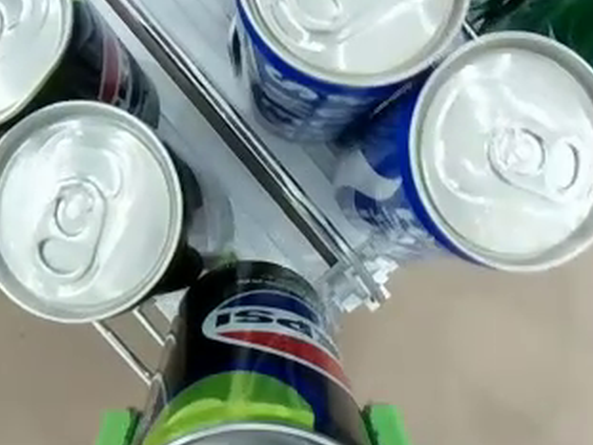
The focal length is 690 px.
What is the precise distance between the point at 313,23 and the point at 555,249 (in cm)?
7.2

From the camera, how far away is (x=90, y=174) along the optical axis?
15.5 centimetres

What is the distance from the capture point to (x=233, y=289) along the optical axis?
0.171m

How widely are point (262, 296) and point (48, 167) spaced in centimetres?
6.0

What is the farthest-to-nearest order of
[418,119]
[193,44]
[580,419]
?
[580,419], [193,44], [418,119]

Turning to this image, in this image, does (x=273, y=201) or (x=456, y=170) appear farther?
(x=273, y=201)

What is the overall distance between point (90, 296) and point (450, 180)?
87 mm

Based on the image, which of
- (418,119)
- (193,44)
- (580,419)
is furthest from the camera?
(580,419)

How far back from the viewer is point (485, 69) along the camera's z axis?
144 mm

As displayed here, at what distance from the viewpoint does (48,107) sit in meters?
0.153

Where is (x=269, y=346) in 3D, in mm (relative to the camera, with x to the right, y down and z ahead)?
(-5, 24, 134)

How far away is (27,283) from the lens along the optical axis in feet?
0.513

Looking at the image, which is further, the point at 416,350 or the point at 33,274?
the point at 416,350

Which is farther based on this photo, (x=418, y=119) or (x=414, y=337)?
(x=414, y=337)

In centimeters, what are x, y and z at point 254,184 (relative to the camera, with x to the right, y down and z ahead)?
(-1.7, -1.6, 27.8)

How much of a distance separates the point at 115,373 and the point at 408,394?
5.01 inches

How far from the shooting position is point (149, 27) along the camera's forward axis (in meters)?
0.274

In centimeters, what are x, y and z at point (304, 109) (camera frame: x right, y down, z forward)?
(0.2, -3.0, 17.9)

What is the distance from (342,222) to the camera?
0.280m

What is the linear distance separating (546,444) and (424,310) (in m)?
0.091

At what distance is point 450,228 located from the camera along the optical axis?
0.472ft

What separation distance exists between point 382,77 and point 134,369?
7.46 inches

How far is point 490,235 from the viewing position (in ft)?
0.475
